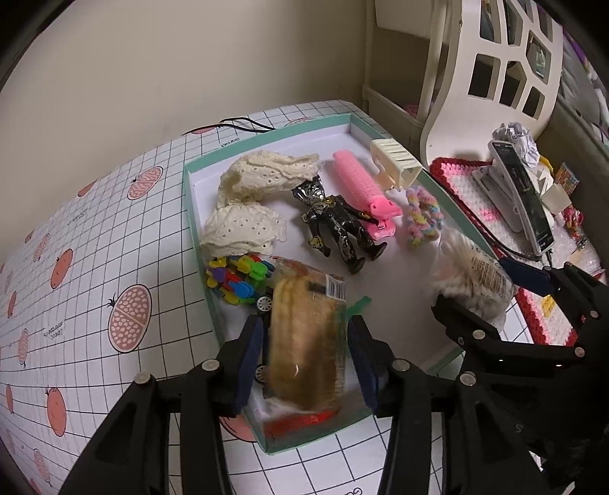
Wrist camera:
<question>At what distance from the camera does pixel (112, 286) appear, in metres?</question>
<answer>about 0.193 m</answer>
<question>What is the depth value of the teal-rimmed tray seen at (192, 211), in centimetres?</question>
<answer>about 20.5 cm</answer>
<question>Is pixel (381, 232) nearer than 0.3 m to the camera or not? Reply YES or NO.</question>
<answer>YES</answer>
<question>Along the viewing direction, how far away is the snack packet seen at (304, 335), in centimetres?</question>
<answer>about 10.9 cm</answer>
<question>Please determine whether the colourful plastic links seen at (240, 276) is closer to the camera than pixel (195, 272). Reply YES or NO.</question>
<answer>YES</answer>
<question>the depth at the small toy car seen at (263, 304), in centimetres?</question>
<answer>about 14.2 cm</answer>
